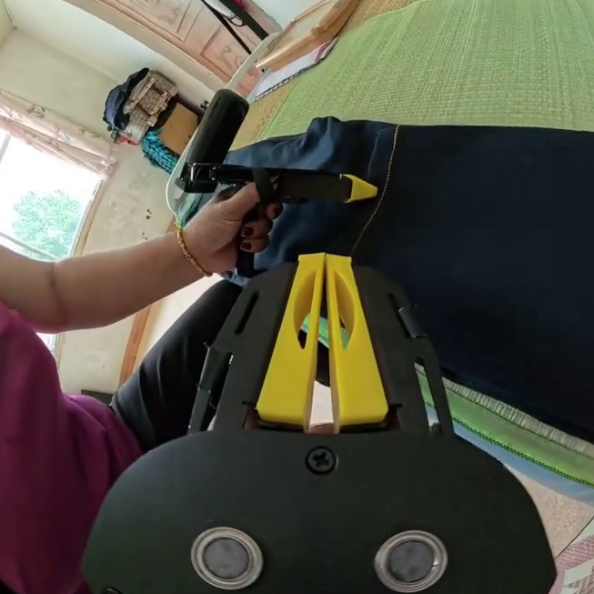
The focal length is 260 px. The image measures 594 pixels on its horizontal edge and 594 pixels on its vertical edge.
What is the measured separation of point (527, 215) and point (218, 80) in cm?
276.1

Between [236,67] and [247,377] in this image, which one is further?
[236,67]

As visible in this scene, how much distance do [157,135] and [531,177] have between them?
3.038m

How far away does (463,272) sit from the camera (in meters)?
0.213

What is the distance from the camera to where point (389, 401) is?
65 millimetres

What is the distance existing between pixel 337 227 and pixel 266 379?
30.6 centimetres

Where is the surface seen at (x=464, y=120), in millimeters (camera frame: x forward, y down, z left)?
(255, -245, -234)

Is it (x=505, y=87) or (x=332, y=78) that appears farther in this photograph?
(x=332, y=78)

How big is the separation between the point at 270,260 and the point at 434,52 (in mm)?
530

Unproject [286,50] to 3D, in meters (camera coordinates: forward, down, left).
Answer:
(0.698, -0.934, 0.067)

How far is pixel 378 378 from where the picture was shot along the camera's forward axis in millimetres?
70

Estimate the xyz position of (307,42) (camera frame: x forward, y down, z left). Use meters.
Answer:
(0.628, -0.898, -0.009)

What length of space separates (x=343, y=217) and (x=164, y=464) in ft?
1.125

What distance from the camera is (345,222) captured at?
34.0cm

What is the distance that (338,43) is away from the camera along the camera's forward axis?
0.578 meters

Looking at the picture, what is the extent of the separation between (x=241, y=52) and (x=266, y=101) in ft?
3.927

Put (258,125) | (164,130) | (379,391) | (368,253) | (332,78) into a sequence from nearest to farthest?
(379,391), (368,253), (332,78), (258,125), (164,130)

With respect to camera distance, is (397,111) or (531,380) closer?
(531,380)

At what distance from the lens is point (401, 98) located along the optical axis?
344mm

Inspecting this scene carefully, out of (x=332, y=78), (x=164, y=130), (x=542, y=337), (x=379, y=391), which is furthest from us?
(x=164, y=130)

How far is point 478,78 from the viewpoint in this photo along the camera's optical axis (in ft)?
0.787

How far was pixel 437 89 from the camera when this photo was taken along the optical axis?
293mm

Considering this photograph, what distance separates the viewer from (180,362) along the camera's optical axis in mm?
508
